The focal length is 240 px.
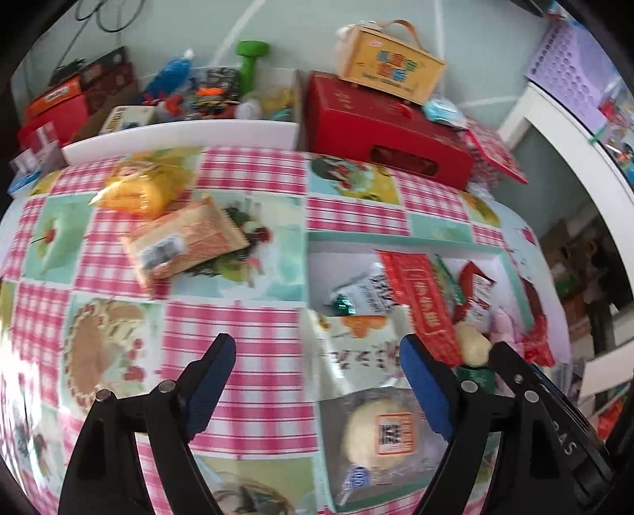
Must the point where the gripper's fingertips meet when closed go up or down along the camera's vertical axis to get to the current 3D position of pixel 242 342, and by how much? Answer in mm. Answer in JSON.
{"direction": "down", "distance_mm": 21}

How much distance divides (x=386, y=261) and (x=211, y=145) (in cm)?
26.2

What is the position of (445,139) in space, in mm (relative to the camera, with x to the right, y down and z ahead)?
(253, -258, 373)

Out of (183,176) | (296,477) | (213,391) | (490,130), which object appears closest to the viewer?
(213,391)

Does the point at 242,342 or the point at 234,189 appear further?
the point at 234,189

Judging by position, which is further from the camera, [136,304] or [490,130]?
[490,130]

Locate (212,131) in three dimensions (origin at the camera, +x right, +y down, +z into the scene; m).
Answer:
(-0.134, -0.182, 0.257)

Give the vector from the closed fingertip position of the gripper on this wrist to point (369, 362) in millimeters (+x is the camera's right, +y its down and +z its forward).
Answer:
(36, 26, 22)

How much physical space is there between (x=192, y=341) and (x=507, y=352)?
0.23 m

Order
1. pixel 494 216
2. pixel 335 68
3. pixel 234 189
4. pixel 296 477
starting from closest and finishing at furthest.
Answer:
pixel 296 477, pixel 234 189, pixel 494 216, pixel 335 68

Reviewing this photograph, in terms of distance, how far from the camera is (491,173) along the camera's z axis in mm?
462

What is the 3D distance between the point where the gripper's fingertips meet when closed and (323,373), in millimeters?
40

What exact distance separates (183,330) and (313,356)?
0.11 meters

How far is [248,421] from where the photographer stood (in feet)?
0.50

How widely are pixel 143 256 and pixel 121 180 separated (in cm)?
8.2

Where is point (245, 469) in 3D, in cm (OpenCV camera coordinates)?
(-5.3, 14.8, 13.3)

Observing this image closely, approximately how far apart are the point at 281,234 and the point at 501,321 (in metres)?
0.24

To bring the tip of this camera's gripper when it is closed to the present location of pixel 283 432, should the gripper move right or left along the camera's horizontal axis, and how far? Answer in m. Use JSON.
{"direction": "left", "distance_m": 0.024}

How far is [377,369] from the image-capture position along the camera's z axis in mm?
151

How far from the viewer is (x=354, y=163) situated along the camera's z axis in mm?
298

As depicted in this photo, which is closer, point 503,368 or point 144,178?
point 503,368

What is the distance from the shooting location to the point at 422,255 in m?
0.22

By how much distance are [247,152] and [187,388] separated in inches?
10.66

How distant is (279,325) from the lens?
19.5cm

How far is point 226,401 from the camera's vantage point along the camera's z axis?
0.16m

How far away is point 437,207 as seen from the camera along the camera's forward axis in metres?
0.30

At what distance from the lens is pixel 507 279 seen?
0.27 metres
